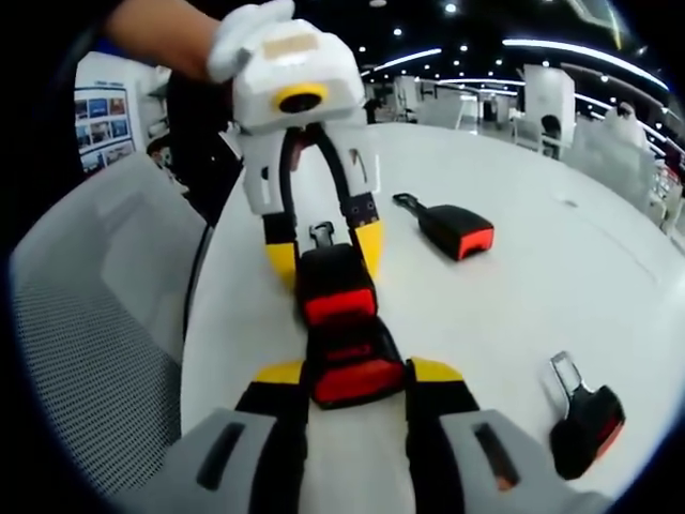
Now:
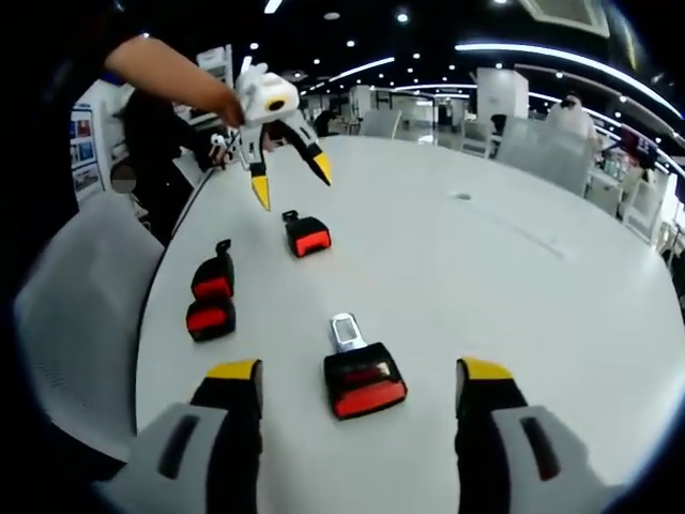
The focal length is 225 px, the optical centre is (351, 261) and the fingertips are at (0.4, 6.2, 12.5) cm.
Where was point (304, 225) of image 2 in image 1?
[460, 218]
